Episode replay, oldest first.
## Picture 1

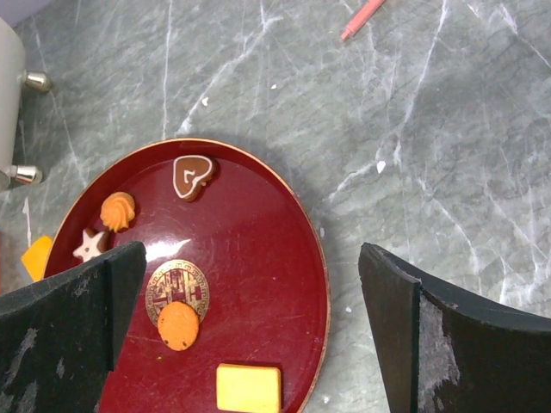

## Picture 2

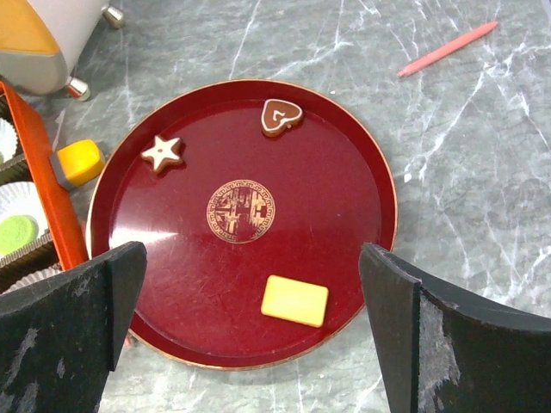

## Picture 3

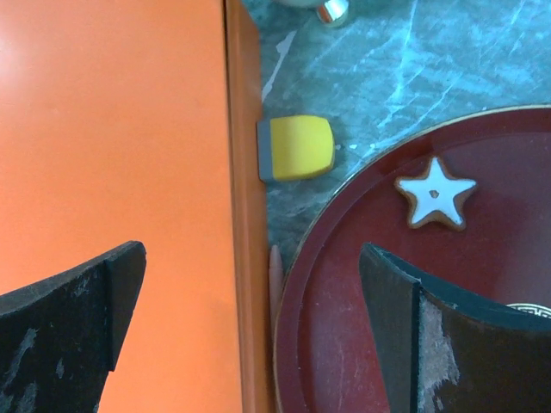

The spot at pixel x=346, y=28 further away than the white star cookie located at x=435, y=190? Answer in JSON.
{"result": true}
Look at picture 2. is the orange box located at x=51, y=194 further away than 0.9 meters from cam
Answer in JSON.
{"result": false}
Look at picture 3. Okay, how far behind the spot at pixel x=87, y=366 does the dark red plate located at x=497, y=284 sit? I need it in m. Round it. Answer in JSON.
{"result_m": 0.13}
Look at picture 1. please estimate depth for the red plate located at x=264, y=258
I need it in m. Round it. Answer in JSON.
{"result_m": 0.33}
